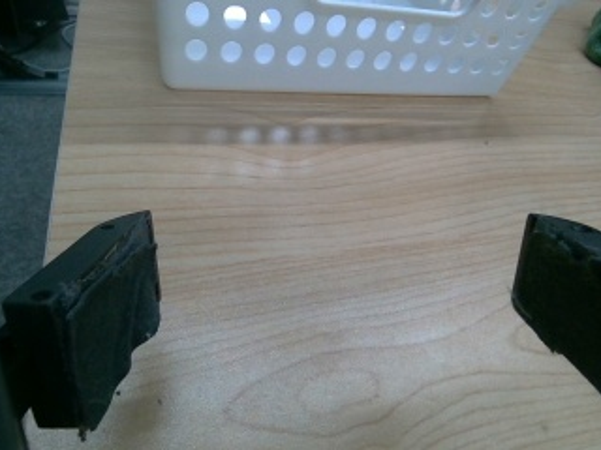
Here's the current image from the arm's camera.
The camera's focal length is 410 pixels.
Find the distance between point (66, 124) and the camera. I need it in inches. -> 6.4in.
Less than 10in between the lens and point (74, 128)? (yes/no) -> Yes.
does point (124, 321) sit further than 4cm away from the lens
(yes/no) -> Yes.
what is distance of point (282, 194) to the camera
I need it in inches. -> 6.3in.
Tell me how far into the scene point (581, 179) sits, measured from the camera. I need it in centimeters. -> 21.1cm.
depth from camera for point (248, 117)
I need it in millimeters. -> 185mm.
